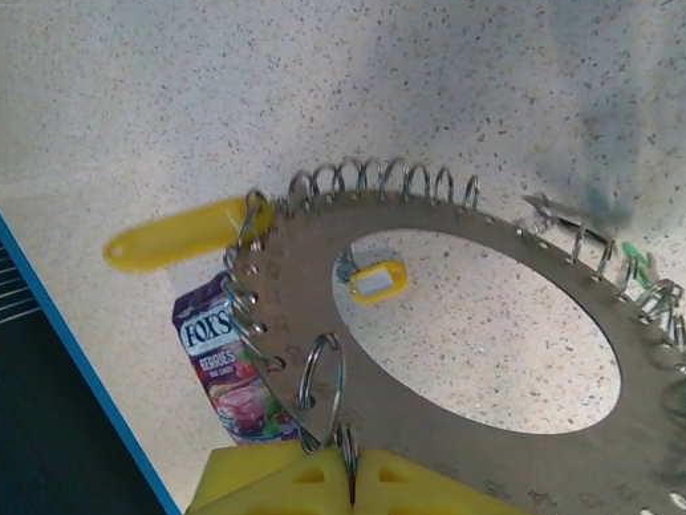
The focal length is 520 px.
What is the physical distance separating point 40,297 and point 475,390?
0.690 m

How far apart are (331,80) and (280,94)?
0.045m

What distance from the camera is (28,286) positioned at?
779mm

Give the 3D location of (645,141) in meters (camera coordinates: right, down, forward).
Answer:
(0.136, -0.052, 0.233)

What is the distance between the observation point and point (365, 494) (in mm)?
72

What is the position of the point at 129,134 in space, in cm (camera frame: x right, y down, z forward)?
(-19.5, -11.2, 48.1)

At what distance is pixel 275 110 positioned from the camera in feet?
1.194

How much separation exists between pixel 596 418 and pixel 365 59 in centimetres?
24.3

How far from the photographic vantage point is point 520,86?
0.260 meters

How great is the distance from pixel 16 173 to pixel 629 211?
69.3 cm

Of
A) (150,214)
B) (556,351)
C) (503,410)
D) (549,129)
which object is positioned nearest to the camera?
(549,129)

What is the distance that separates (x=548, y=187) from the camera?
0.870 ft

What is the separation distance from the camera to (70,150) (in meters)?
0.556

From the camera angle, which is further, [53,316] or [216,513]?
[53,316]

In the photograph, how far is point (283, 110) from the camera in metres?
0.360

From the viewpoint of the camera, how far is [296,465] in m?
0.081

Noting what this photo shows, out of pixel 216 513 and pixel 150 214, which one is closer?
pixel 216 513
